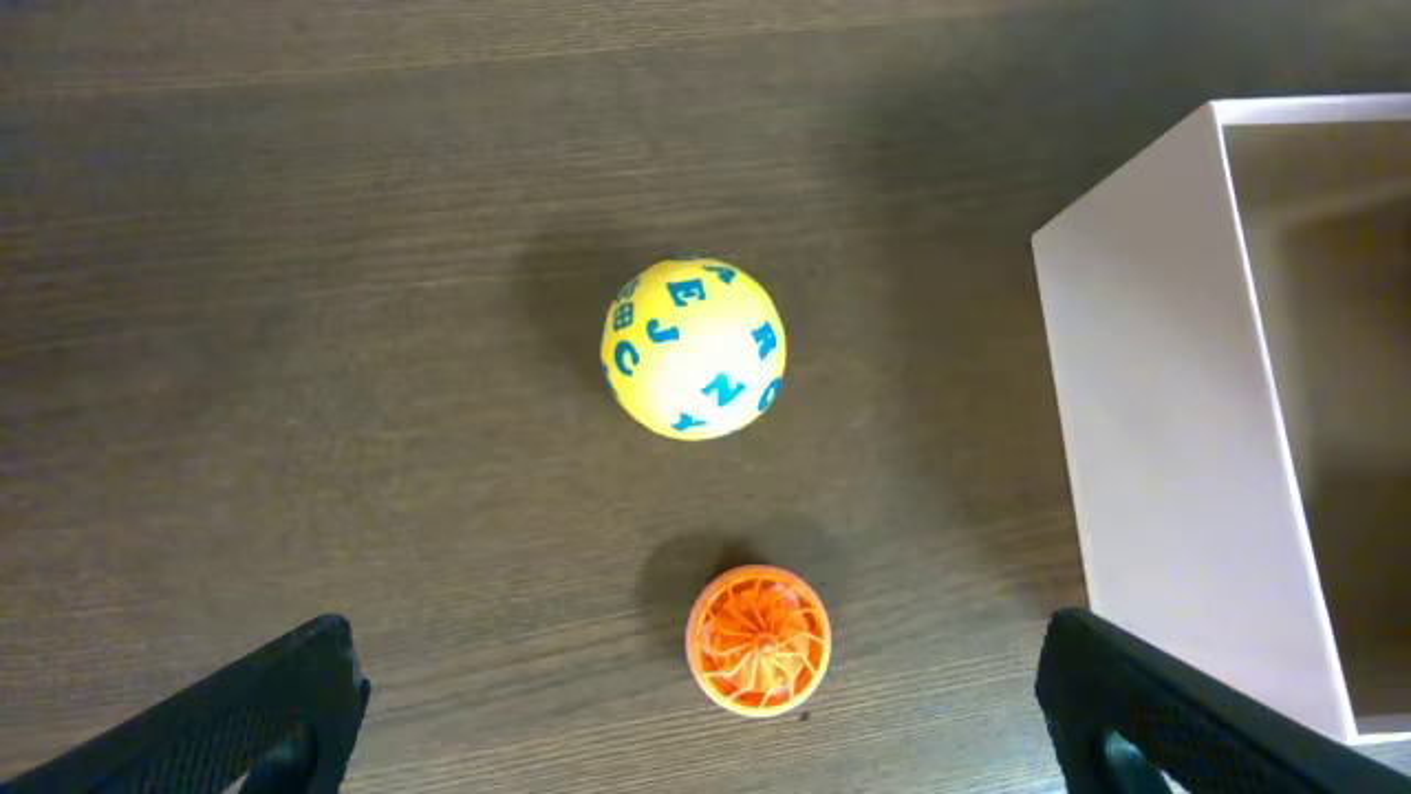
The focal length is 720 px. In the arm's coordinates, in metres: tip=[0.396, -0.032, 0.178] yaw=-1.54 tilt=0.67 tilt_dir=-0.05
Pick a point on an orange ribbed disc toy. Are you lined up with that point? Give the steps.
Orange ribbed disc toy: pixel (757, 627)
Where the gripper would land if it went straight down: (674, 587)
Gap right in the picture ~ 0.029 m
Gap up in the picture ~ -0.012 m
Picture right, in the arm's axes = (cos(yaw), sin(yaw)) = (cos(-1.54), sin(-1.54)) = (0.031, -1.000)
Picture up, in the arm's axes = (-sin(yaw), cos(yaw)) = (1.000, 0.031)
Move = gap right * picture right + gap up * picture up = 0.029 * (0.031, -1.000) + (-0.012) * (1.000, 0.031) = (-0.011, -0.029) m
Target = tip + move = (0.396, -0.032) + (-0.011, -0.029) = (0.385, -0.061) m
Distance to move = sqrt((-0.011)**2 + (-0.029)**2) = 0.031 m
Lined up (within 0.02 m)? 0.031 >= 0.02, so no
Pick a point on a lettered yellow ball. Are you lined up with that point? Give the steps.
Lettered yellow ball: pixel (693, 331)
Where the gripper would land if it went straight down: (674, 587)
Gap right in the picture ~ 0.003 m
Gap up in the picture ~ 0.083 m
Picture right, in the arm's axes = (cos(yaw), sin(yaw)) = (cos(-1.54), sin(-1.54)) = (0.031, -1.000)
Picture up, in the arm's axes = (-sin(yaw), cos(yaw)) = (1.000, 0.031)
Move = gap right * picture right + gap up * picture up = 0.003 * (0.031, -1.000) + 0.083 * (1.000, 0.031) = (0.083, 0.000) m
Target = tip + move = (0.396, -0.032) + (0.083, 0.000) = (0.479, -0.032) m
Distance to move = sqrt(0.083**2 + 0.000**2) = 0.083 m
Lined up (within 0.02 m)? 0.083 >= 0.02, so no
